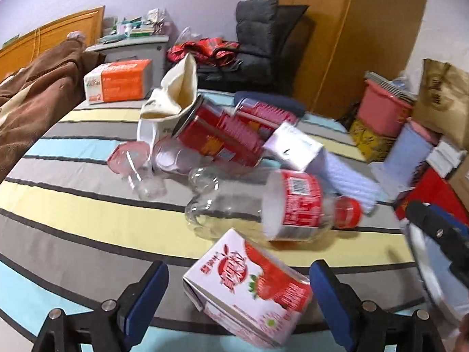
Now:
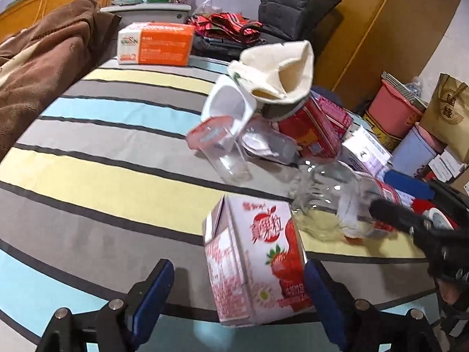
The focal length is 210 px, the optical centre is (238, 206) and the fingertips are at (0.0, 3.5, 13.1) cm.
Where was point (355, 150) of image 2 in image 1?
[277, 148]
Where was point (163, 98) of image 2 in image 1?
[114, 132]
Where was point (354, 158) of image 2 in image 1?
[275, 156]
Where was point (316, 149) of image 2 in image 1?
[227, 155]
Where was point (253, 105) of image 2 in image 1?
[155, 127]
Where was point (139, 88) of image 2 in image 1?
[98, 125]
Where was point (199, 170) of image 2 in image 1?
[121, 190]
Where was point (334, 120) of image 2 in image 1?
[274, 123]
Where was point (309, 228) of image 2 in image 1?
[207, 235]
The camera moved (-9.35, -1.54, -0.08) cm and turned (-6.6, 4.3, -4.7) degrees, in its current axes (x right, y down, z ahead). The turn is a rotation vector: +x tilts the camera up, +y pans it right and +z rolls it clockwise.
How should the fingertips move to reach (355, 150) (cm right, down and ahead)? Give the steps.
Same point in image 1: (277, 148)
Lens distortion: too large to triangulate
Depth ~ 18.8 cm
Right of the camera ~ 12.2 cm
Down from the camera ~ -5.8 cm
From the fingertips = (right, down, depth) - fingertips = (12.2, -5.8, 18.8) - (0.0, 3.5, 13.1) = (12.2, -9.3, 5.7) cm
Between the fingers? no
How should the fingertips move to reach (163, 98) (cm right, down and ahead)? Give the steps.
Same point in image 1: (114, 132)
Lens distortion: too large to triangulate
Depth ~ 21.9 cm
Right of the camera ~ -9.0 cm
Down from the camera ~ -13.0 cm
From the fingertips = (right, down, depth) - fingertips = (-9.0, -13.0, 21.9) - (0.0, 3.5, 13.1) = (-9.0, -16.5, 8.8) cm
Between the fingers? no
